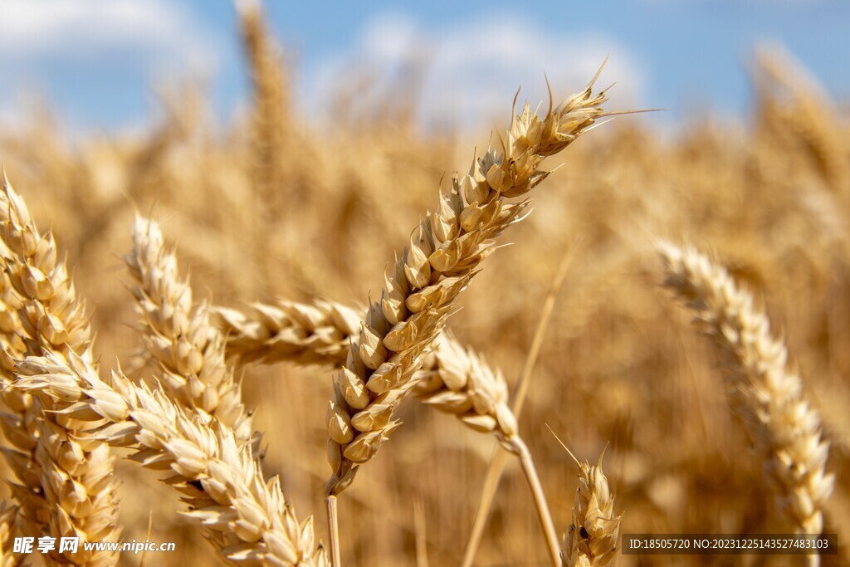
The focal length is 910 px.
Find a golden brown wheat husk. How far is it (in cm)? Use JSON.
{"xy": [437, 281], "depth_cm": 17.1}
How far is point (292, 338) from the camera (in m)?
0.218
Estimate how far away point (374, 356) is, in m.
0.171
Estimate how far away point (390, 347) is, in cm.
17.1
